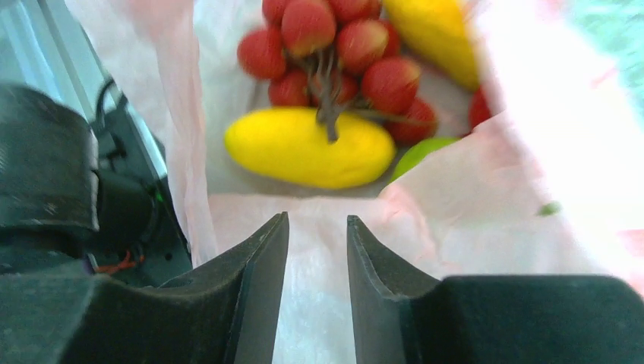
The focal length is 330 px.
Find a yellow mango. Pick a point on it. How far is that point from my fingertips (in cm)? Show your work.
Where the fingertips would meet: pixel (315, 221), depth ≈ 14.9 cm
Yellow mango: pixel (276, 143), depth ≈ 22.2 cm
Ahead = object depth - fingertip depth = 22.2 - 14.9 = 7.3 cm
Right of the fingertips ≈ -2.9 cm
Down from the fingertips ≈ -4.3 cm
Straight-line distance = √(ahead² + right² + down²) = √(7.3² + (-2.9)² + (-4.3)²) = 9.0 cm
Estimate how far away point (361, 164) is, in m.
0.229
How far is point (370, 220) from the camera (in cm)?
22.9
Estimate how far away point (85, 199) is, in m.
0.172
